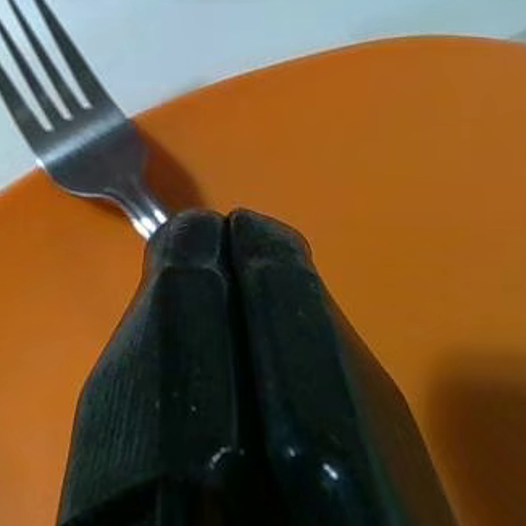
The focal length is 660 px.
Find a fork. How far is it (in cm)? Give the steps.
Pixel: (87, 146)
Opposite edges: (28, 144), (104, 89)
Size in pixels = √((104 − 28)² + (144 − 89)²) = 94 px
Actual size ≈ 2.7 cm
Depth = focal length × actual size / size in pixels = 660 × 2.7 / 94 = 19.0 cm
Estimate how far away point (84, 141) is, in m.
0.175
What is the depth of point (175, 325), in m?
0.069
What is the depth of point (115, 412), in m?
0.064
